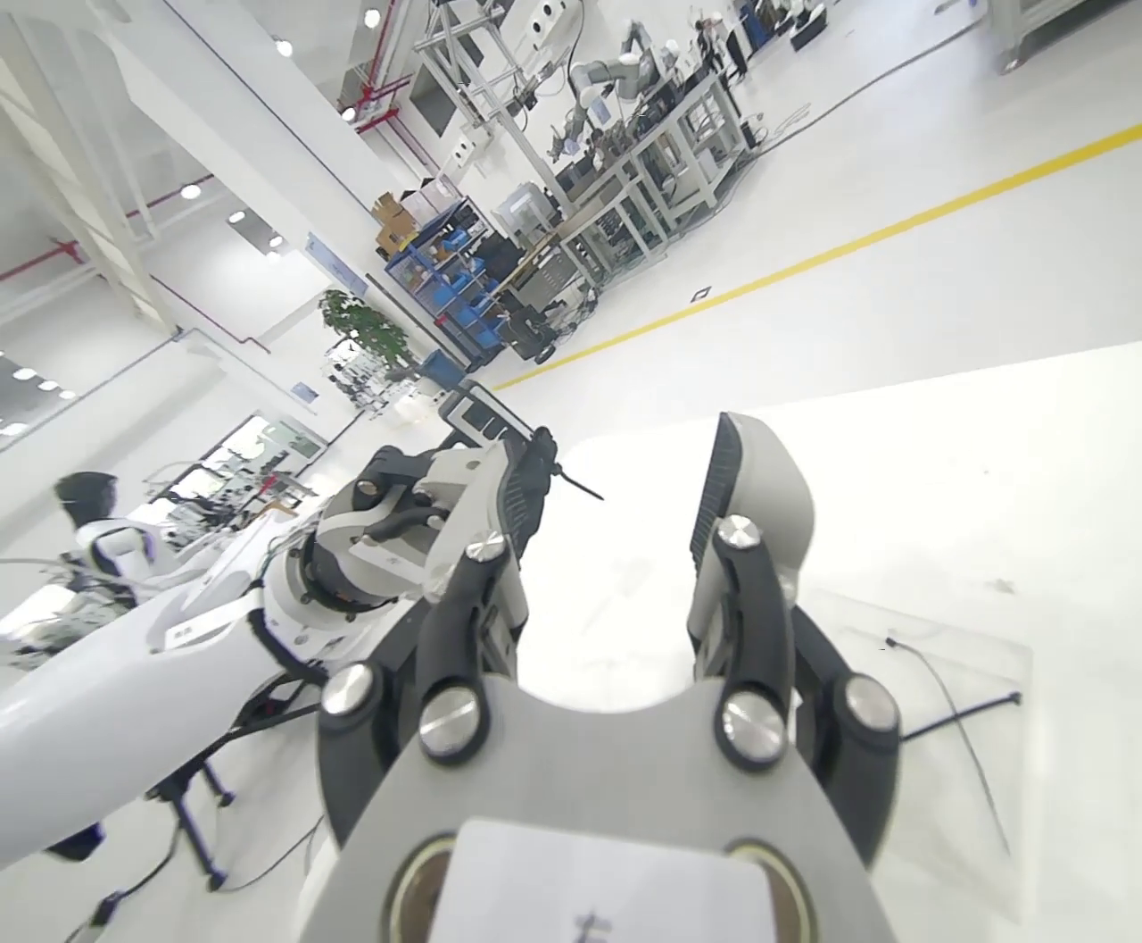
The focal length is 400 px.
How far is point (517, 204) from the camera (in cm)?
392.8
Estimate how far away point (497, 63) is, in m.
3.76
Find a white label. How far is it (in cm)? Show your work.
Pixel: (517, 882)
Edge pixels: (446, 880), (766, 880)
Span in pixels = 766 − 446 = 320 px
Real span ≈ 3.6 cm
Distance from the camera = focal length × real span / span in pixels = 400 × 3.6 / 320 = 4.5 cm
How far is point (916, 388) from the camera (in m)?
0.34
